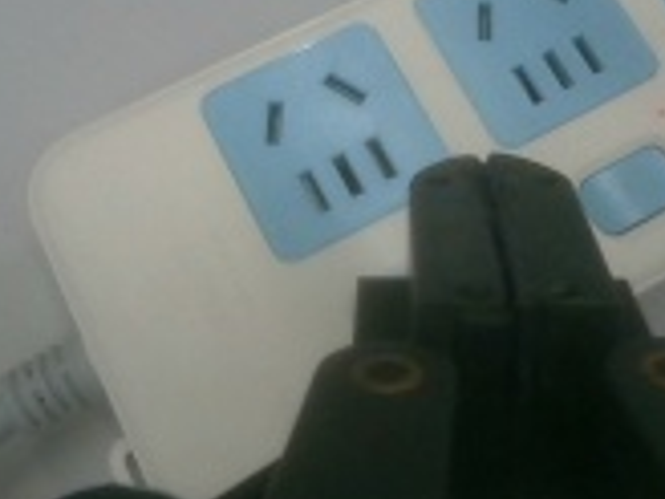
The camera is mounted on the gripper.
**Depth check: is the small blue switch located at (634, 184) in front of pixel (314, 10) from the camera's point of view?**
yes

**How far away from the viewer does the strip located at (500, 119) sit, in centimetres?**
15.1

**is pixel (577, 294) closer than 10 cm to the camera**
yes

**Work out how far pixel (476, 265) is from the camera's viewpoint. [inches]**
3.4

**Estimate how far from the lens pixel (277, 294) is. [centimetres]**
14.6

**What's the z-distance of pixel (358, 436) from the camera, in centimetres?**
6.6

